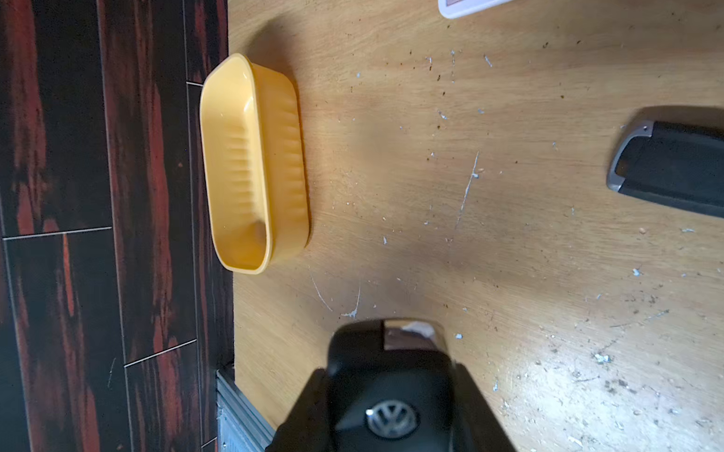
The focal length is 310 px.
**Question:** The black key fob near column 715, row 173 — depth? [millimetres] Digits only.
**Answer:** 139

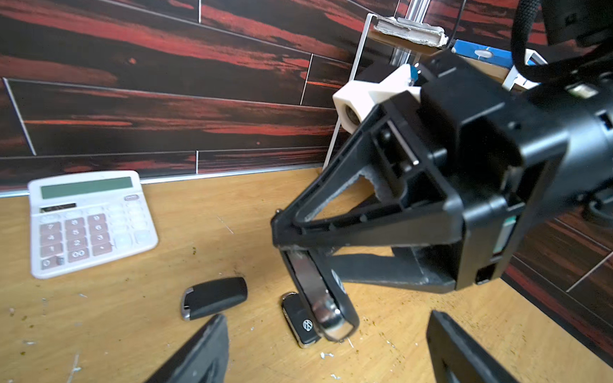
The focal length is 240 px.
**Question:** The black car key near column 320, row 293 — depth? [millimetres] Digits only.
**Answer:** 103

